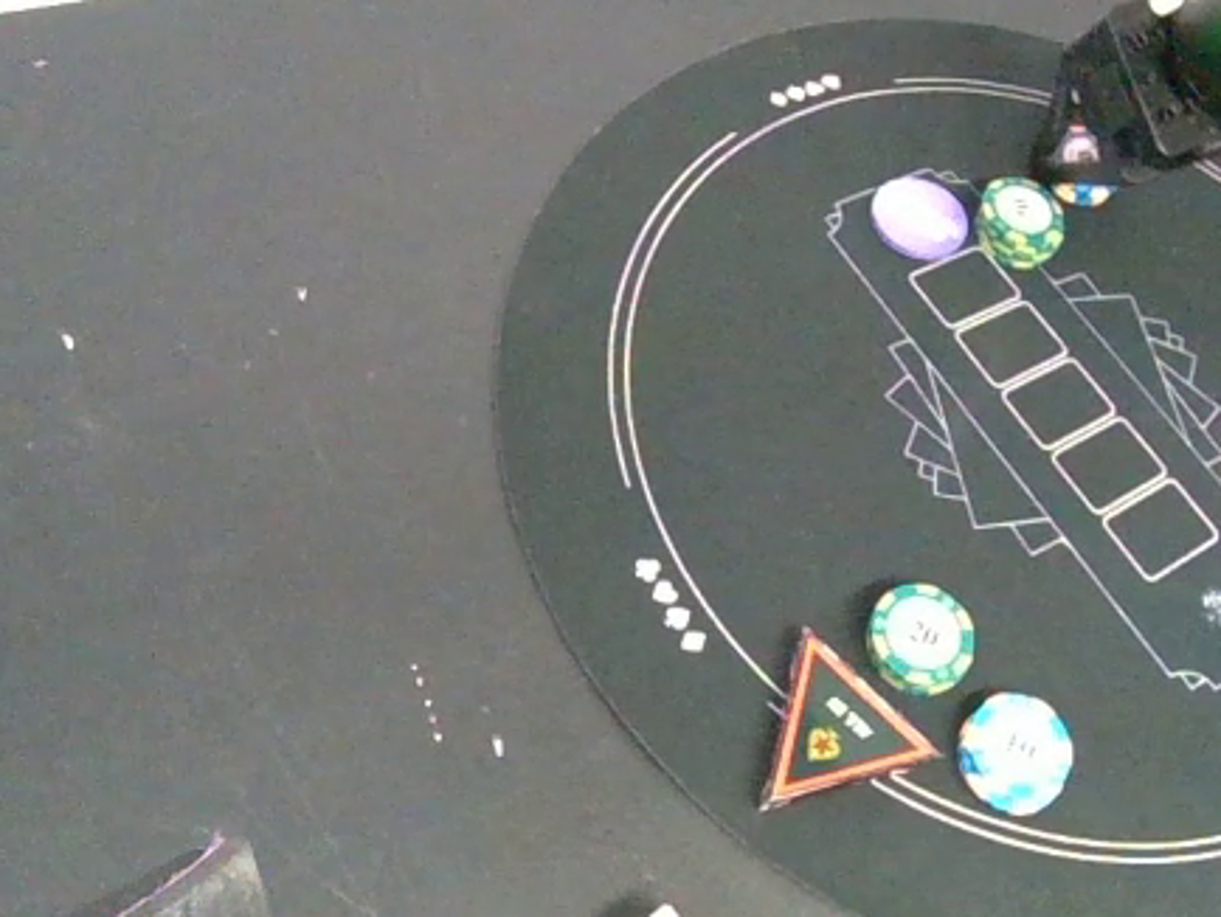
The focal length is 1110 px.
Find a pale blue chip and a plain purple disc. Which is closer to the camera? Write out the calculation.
Pale blue chip: pixel (1019, 752), depth ≈ 40.2 cm
Plain purple disc: pixel (918, 215), depth ≈ 51.9 cm
Compare the depths: 40.2 < 51.9
Closer to the camera: pale blue chip
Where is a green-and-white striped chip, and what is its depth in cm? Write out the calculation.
Location: (1019, 223)
Edges: (1021, 178), (1021, 268)
Span in the image = 268 - 178 = 90 px
Physical span ≈ 4.4 cm
Distance from the camera = focal length * physical span / span in the image = 1110 * 4.4 / 90 = 54.3 cm
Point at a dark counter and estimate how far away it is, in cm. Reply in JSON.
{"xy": [142, 417], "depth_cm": 40.6}
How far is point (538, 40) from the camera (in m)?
0.53
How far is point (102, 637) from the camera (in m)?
0.37
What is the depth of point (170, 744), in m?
0.36
